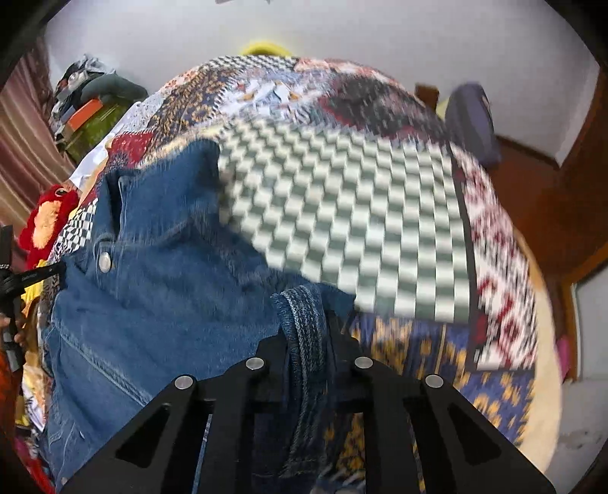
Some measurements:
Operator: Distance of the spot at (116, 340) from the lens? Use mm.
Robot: about 133 millimetres
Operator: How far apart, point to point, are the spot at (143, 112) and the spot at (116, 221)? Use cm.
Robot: about 43.6 centimetres
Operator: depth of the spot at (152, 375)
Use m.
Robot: about 0.124 metres
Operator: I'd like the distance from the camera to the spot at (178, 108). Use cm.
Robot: about 35.6 centimetres
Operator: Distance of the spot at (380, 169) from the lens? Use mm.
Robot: about 212 millimetres
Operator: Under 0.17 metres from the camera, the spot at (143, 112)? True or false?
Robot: false
